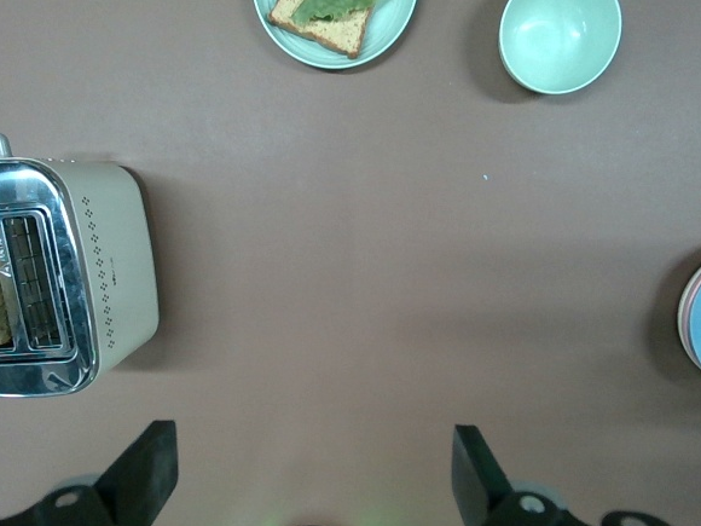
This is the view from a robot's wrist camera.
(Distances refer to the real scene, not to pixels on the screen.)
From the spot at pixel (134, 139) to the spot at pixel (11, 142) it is 0.168 m.
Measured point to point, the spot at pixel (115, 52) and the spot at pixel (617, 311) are 0.744 m apart.
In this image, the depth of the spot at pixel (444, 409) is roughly 0.667 m.
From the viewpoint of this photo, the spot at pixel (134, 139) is 0.615 m away.
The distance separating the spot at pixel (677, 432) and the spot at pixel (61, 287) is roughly 0.815 m.
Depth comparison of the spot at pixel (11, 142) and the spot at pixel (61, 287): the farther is the spot at pixel (11, 142).
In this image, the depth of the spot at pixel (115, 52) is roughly 0.596 m.
